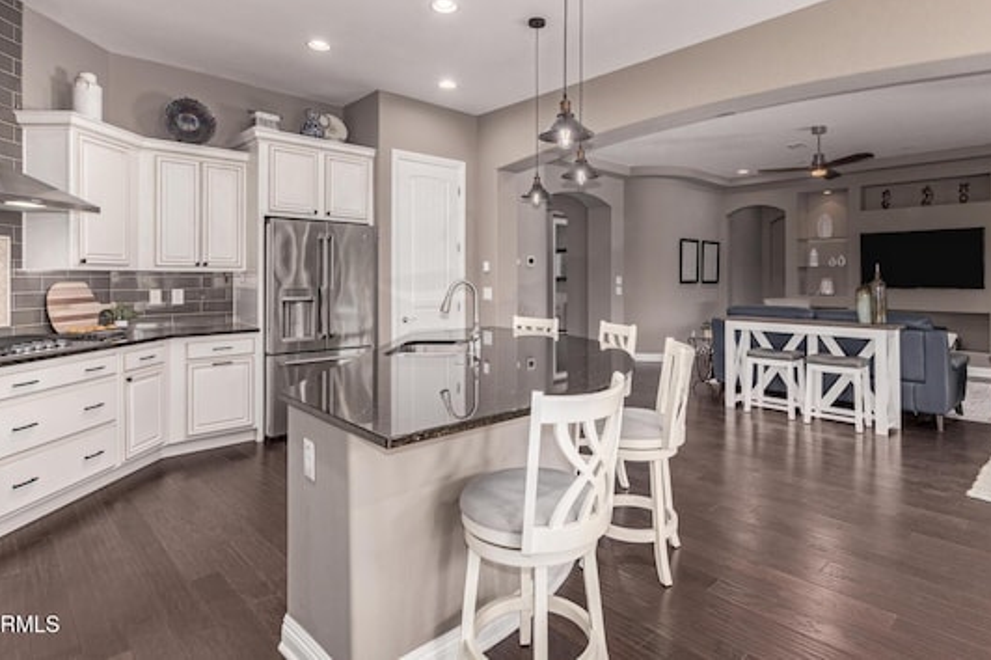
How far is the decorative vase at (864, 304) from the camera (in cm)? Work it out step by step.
Opposite edges: (864, 285), (863, 324)
Actual size ≈ 34.2 cm
Size in the image = sqrt((864 - 863)^2 + (324 - 285)^2) = 39 px
Focal length ≈ 550 px
Distance from the camera = focal length * actual size / size in the image = 550 * 34.2 / 39 = 482.3 cm
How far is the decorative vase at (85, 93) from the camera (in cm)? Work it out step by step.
Opposite edges: (87, 71), (87, 118)
Actual size ≈ 31.3 cm
Size in the image = 118 - 71 = 47 px
Distance from the camera = focal length * actual size / size in the image = 550 * 31.3 / 47 = 366.3 cm
